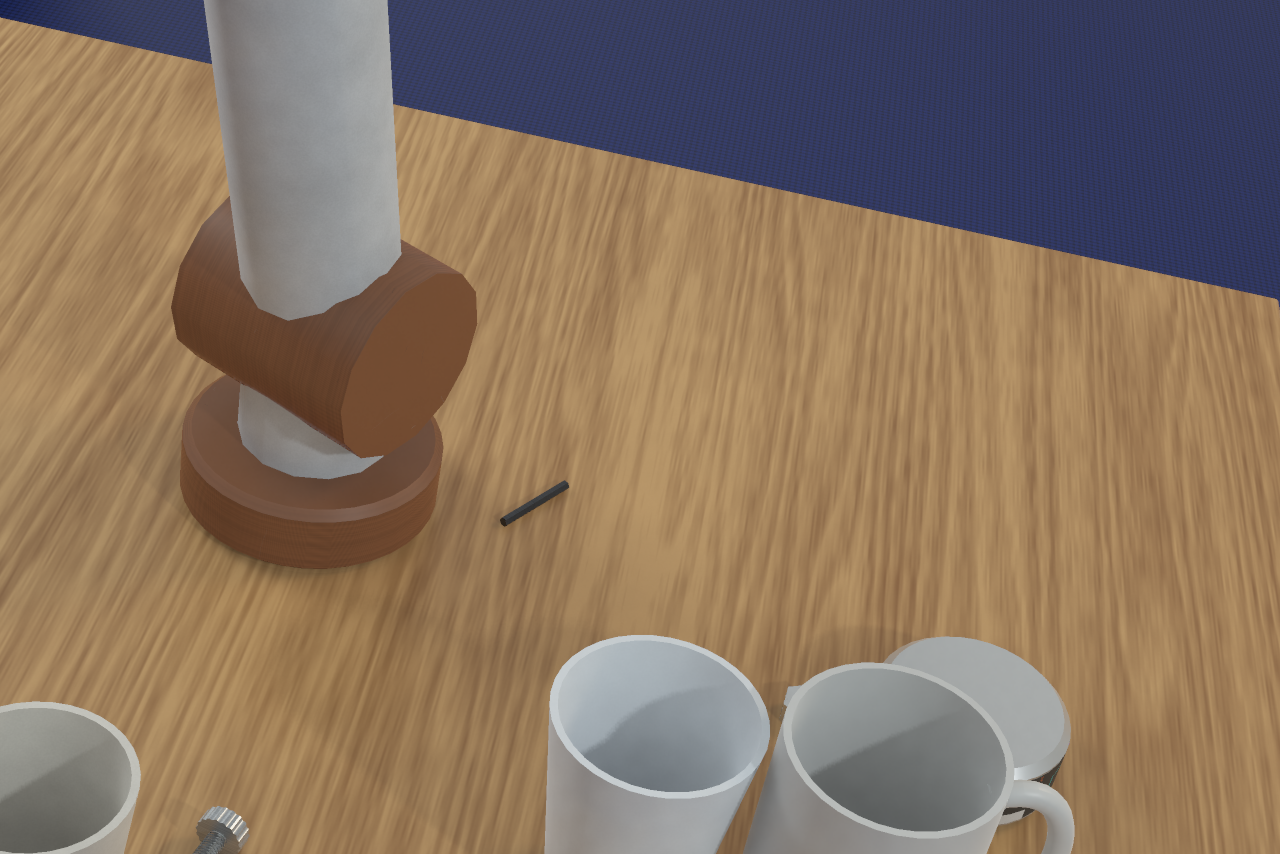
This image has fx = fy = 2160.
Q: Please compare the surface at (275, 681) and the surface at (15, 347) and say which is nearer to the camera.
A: the surface at (275, 681)
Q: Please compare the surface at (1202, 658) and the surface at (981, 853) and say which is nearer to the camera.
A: the surface at (981, 853)
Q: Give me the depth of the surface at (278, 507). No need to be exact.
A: roughly 933 mm
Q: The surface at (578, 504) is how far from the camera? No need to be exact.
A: roughly 1021 mm
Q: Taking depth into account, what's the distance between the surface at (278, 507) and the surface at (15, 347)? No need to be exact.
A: roughly 196 mm
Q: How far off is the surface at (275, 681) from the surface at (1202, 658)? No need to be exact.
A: roughly 430 mm
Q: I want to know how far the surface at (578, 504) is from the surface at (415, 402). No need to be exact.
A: roughly 118 mm
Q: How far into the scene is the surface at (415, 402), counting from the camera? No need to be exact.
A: roughly 938 mm
